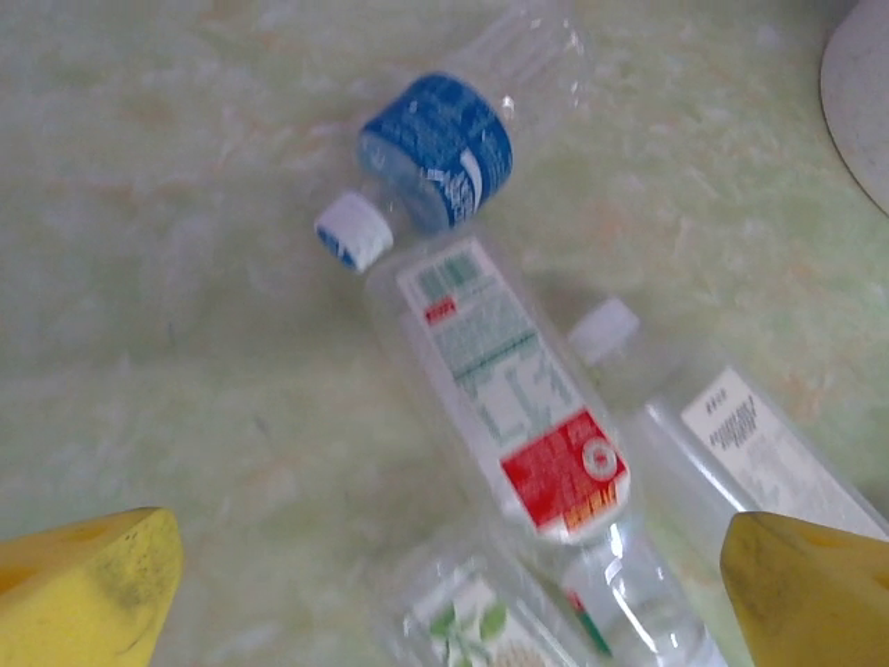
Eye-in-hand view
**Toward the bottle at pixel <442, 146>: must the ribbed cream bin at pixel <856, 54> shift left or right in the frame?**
left

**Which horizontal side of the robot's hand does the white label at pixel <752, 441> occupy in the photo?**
right

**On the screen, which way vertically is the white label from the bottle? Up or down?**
down

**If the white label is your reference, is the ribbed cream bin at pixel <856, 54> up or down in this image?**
up

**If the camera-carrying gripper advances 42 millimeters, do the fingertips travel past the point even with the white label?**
no

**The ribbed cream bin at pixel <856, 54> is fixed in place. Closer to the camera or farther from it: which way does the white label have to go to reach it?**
farther

